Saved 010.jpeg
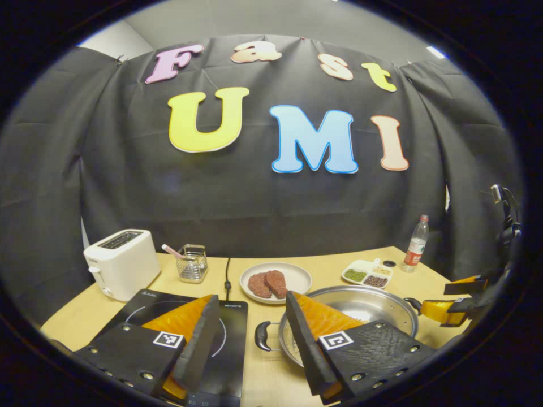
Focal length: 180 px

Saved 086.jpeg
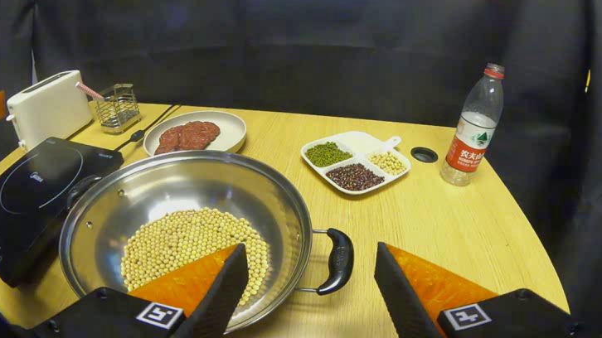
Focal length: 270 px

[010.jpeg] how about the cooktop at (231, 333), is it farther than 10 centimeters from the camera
Yes
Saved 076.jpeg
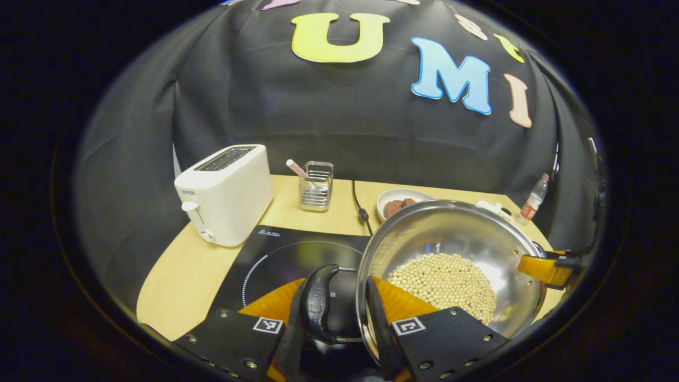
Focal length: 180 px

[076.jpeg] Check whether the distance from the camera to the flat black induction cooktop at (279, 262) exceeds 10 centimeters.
Yes
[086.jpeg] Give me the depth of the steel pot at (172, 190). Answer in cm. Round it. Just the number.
34
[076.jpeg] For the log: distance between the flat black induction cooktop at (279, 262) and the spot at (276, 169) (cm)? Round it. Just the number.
48
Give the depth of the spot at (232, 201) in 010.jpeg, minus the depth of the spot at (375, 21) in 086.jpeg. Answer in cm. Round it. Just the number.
19
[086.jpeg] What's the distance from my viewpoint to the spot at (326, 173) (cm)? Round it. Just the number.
42
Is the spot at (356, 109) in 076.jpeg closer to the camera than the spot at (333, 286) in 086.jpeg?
No
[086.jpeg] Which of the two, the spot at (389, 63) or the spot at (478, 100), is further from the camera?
spot at (389, 63)
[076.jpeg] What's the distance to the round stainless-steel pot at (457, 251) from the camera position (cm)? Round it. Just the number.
21
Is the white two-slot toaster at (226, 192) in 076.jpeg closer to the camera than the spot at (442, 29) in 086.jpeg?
Yes
